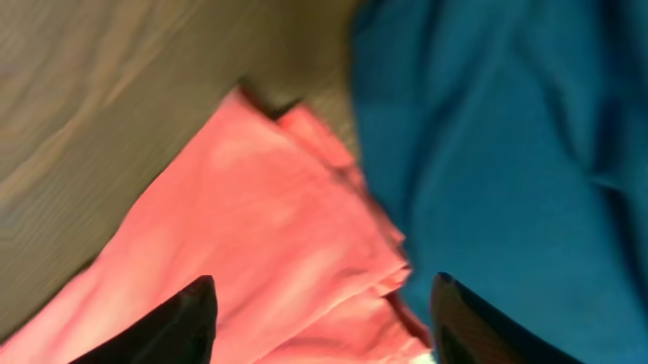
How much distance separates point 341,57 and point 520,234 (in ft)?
0.524

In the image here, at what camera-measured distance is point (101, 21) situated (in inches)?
8.76

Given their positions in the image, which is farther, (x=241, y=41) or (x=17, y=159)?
(x=17, y=159)

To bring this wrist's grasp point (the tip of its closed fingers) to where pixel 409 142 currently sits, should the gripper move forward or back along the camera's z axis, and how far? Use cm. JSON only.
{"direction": "forward", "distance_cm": 11.2}

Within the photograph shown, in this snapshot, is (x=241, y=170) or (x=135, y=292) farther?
(x=135, y=292)

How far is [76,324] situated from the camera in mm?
255

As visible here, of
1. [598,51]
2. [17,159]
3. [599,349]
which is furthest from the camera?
[17,159]

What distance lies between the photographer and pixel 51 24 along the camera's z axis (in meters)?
0.227

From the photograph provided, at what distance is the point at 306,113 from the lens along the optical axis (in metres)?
0.215

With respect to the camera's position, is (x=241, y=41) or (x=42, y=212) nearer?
(x=241, y=41)

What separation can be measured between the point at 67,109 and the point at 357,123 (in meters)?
0.208

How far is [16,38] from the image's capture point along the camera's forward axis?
0.231 m

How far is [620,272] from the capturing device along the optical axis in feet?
0.663

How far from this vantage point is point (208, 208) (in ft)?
0.756

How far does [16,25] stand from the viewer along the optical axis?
0.230 m

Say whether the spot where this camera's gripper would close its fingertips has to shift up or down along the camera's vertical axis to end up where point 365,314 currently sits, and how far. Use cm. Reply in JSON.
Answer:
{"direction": "down", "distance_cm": 5.8}

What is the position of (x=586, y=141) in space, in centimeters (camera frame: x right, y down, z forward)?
(15.8, -2.4, 19.3)

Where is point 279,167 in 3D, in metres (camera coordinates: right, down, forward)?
(-0.028, -0.009, 0.221)

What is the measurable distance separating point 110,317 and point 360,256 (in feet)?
0.653

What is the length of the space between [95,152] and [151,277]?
100mm

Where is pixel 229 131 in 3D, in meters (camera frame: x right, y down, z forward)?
(-0.062, -0.033, 0.222)

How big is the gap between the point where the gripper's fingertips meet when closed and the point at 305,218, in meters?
0.129

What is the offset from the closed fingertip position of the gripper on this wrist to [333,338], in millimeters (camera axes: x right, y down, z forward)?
(9, 77, 136)

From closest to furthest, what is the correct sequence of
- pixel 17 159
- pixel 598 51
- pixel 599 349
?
pixel 598 51
pixel 599 349
pixel 17 159

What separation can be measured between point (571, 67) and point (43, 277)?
39.4 centimetres

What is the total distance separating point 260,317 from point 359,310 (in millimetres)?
72

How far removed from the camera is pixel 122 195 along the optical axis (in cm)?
23.7
